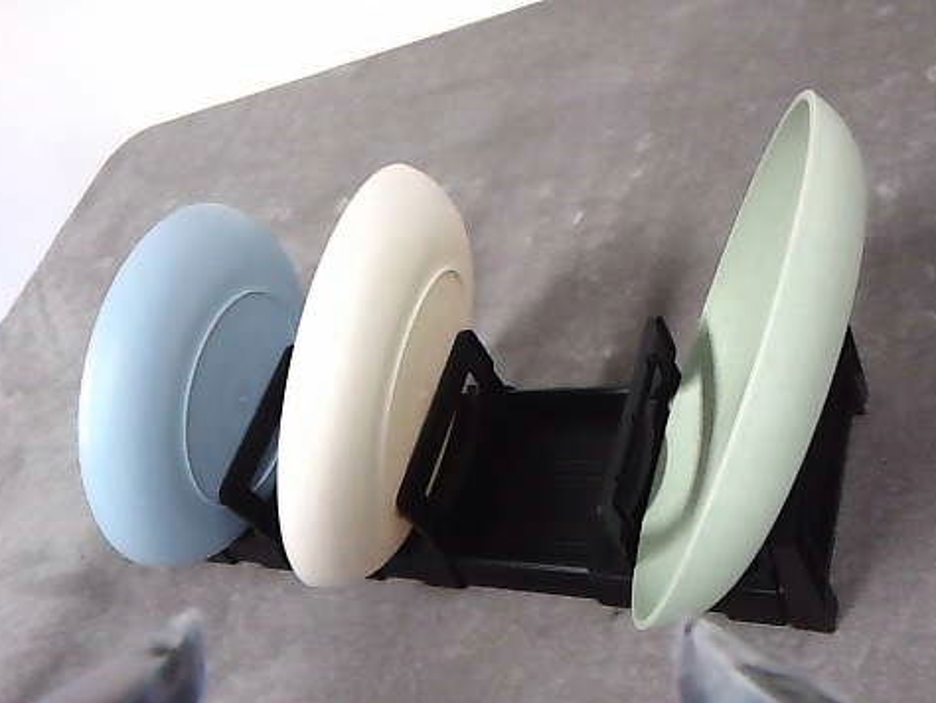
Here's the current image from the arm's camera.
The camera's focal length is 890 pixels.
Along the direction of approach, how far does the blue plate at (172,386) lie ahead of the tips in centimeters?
It's 29 centimeters.
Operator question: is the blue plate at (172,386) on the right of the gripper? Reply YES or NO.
NO
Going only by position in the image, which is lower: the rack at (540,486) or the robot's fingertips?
In the image, the robot's fingertips appear lower than the rack at (540,486).
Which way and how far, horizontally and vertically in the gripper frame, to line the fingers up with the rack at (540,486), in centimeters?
You'd move 5 centimeters right and 10 centimeters down.
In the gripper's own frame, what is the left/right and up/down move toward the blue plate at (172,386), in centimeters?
Go 13 centimeters left and 4 centimeters down.
